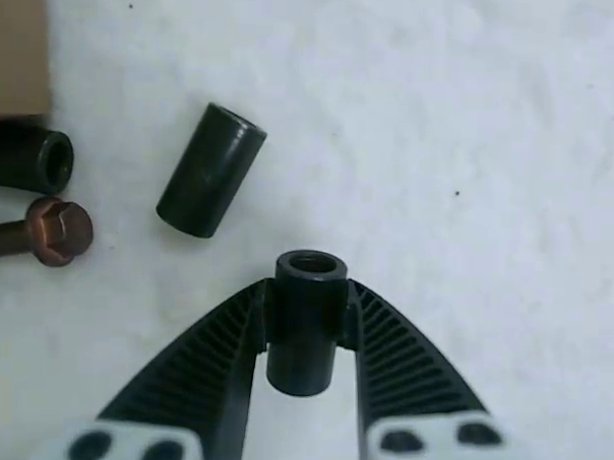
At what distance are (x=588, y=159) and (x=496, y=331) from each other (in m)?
0.060

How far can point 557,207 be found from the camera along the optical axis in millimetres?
140

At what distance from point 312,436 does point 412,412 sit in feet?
0.285

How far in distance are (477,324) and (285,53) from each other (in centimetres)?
10.4

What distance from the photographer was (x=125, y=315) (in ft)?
0.488

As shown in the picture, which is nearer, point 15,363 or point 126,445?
point 126,445

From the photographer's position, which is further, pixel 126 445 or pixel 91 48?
pixel 91 48

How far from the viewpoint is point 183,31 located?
130mm

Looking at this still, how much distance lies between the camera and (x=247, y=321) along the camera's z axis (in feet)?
0.357

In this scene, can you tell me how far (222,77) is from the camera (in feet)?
0.434

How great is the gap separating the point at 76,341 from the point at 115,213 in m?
0.046

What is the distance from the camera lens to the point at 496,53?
0.428 ft

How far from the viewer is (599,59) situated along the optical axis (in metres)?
0.131

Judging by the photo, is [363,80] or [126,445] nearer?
[126,445]

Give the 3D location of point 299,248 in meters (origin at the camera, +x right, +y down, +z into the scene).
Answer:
(-0.002, 0.006, 0.143)

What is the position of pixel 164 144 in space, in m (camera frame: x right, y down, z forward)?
(-0.042, -0.025, 0.136)

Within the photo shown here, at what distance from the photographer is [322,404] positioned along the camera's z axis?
0.512 feet
